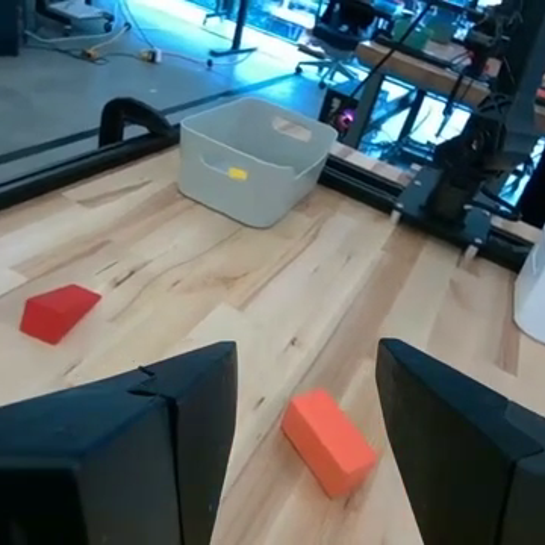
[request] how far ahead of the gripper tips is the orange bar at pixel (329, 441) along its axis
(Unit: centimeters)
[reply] The orange bar at pixel (329, 441) lies ahead of the gripper tips, along the gripper axis, by 16.0 centimeters.
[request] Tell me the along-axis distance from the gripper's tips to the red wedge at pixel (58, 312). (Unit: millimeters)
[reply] The approach-axis offset between the TCP and the red wedge at pixel (58, 312) is 223 millimeters.
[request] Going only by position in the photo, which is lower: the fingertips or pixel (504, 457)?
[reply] Pixel (504, 457) is lower in the photo.
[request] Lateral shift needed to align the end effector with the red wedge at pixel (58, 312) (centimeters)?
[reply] To line the gripper up with the red wedge at pixel (58, 312), it needs to move 15.7 centimeters left.
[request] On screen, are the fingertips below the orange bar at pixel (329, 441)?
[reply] No.
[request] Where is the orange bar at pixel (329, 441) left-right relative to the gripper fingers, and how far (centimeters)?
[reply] For the fingers to line up with the orange bar at pixel (329, 441), the hand should shift 3.2 centimeters right.
